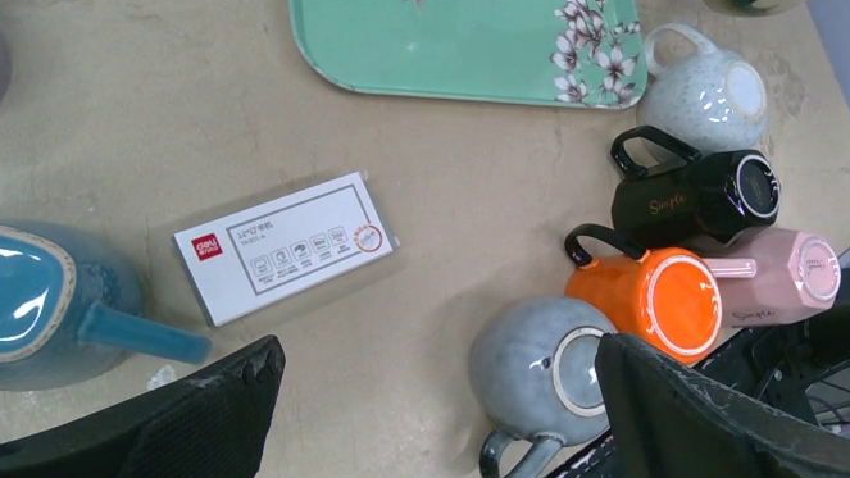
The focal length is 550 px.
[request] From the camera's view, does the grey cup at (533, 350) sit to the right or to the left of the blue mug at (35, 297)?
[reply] right
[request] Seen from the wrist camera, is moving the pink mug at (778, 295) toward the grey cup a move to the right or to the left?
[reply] left
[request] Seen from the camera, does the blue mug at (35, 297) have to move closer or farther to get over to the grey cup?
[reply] farther
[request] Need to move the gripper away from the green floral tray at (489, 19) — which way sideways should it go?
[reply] left
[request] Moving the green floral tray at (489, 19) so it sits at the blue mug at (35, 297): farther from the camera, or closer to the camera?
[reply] closer
